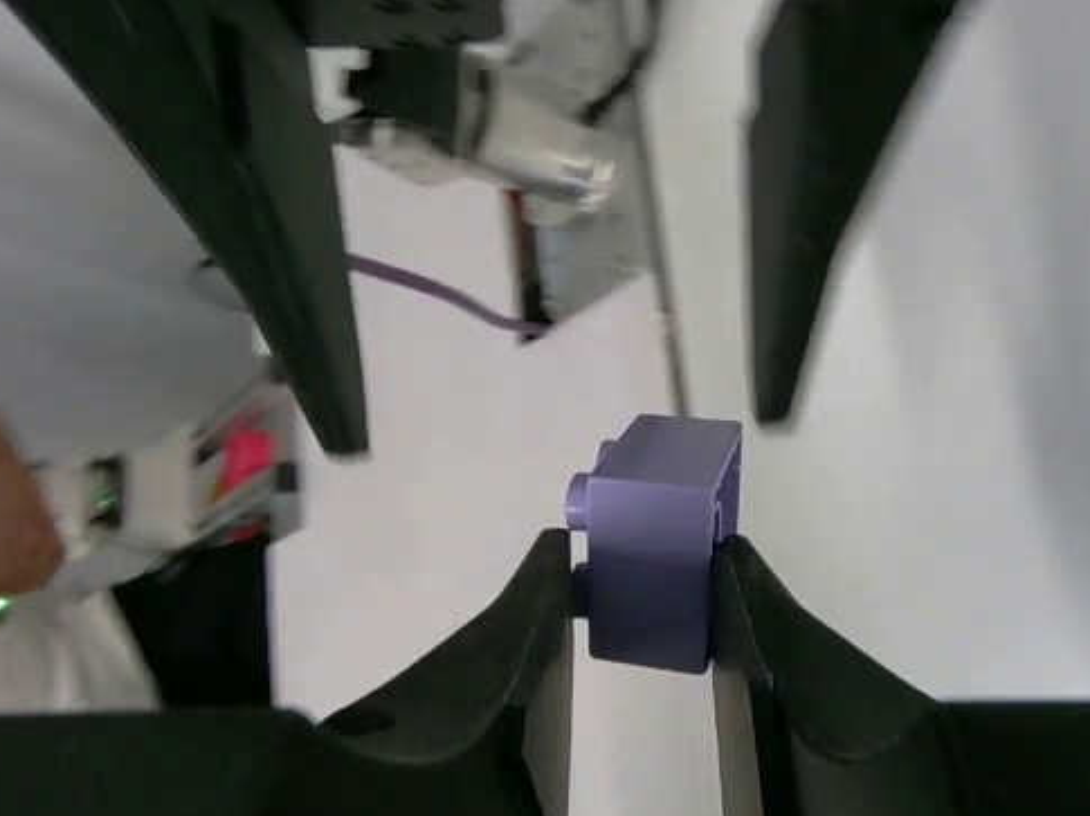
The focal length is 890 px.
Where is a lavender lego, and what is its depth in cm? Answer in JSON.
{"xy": [659, 533], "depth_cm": 13.1}
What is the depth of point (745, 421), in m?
0.42
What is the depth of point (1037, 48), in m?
0.33
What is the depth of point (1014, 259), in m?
0.33
